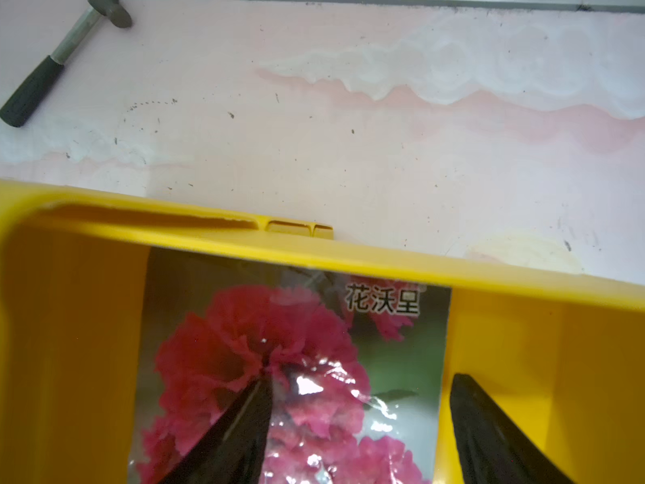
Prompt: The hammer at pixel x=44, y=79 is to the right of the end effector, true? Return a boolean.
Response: False

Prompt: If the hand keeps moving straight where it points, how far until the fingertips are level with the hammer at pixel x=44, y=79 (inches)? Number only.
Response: 9.8

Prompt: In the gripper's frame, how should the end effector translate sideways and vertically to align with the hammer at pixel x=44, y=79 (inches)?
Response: left 12.7 and up 3.9

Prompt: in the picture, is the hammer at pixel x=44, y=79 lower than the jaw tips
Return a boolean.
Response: False

